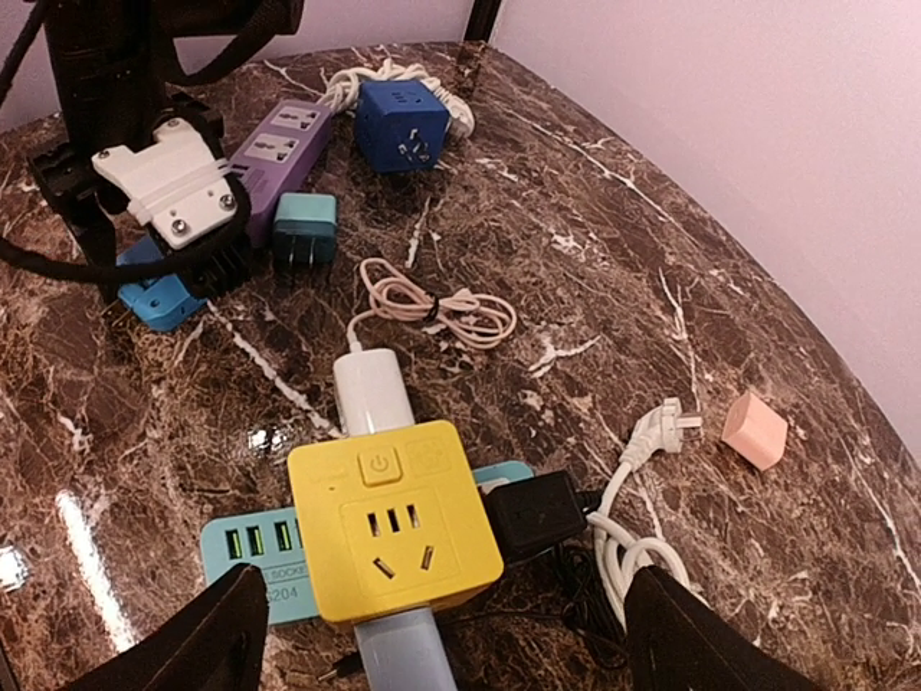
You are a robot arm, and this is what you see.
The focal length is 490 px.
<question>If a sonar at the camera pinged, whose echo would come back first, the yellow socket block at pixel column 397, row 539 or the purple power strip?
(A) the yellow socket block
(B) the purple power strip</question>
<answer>A</answer>
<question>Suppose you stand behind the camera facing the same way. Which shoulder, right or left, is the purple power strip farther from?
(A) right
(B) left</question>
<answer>A</answer>
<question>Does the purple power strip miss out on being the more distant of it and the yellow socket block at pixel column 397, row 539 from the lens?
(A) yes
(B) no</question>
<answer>B</answer>
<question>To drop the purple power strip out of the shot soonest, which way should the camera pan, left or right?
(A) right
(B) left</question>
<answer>A</answer>
